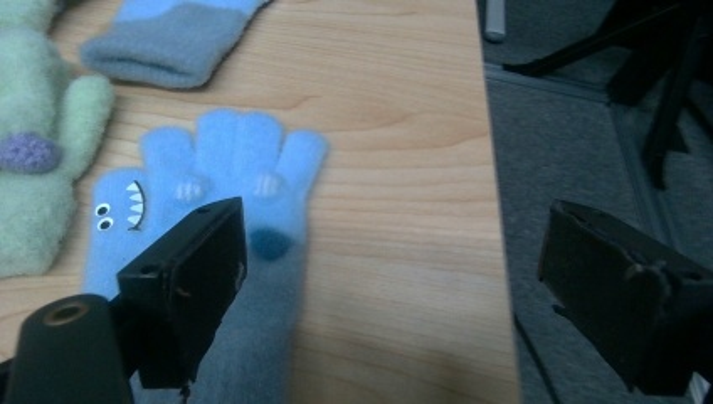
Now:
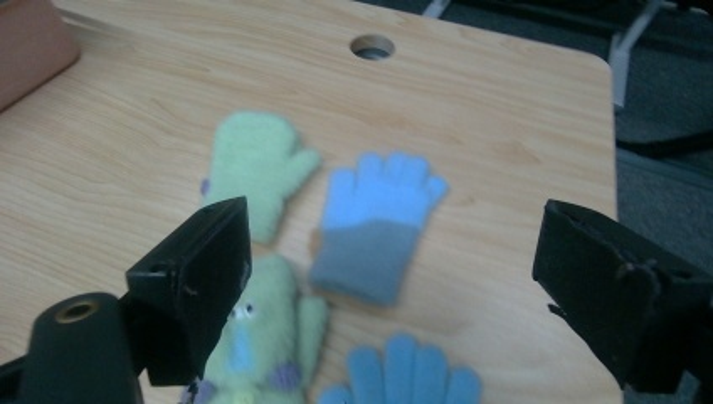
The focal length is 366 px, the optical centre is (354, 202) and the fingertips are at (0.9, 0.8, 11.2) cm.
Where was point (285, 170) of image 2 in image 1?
out of view
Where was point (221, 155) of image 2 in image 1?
out of view
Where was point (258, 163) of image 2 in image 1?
out of view
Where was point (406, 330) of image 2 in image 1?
[225, 107]
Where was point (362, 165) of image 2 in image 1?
out of view
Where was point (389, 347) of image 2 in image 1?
[202, 122]
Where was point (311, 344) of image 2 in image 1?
[84, 124]
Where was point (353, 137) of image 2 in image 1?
out of view
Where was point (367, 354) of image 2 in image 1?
[170, 133]
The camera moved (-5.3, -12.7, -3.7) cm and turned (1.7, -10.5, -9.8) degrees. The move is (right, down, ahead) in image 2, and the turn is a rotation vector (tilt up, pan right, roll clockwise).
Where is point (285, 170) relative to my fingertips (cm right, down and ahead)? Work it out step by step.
In image 1: out of view, so can't triangulate
Depth ≈ 27.1 cm
Right of the camera = (x - centre x) * depth / focal length = (285 - 354) * 27.1 / 366 = -5.1 cm
Down from the camera = (y - centre y) * depth / focal length = (170 - 202) * 27.1 / 366 = -2.4 cm
Offset = (right, down, depth) - fingertips = (-5.1, -2.4, 27.1) - (0.9, 0.8, 11.2) = (-6.0, -3.2, 15.9) cm
Would closing now pinch that exact spot? no
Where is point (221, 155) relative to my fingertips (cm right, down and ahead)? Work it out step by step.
In image 1: out of view, so can't triangulate
Depth ≈ 27.8 cm
Right of the camera = (x - centre x) * depth / focal length = (221 - 354) * 27.8 / 366 = -10.1 cm
Down from the camera = (y - centre y) * depth / focal length = (155 - 202) * 27.8 / 366 = -3.6 cm
Offset = (right, down, depth) - fingertips = (-10.1, -3.6, 27.8) - (0.9, 0.8, 11.2) = (-11.0, -4.4, 16.6) cm
Would closing now pinch that exact spot? no
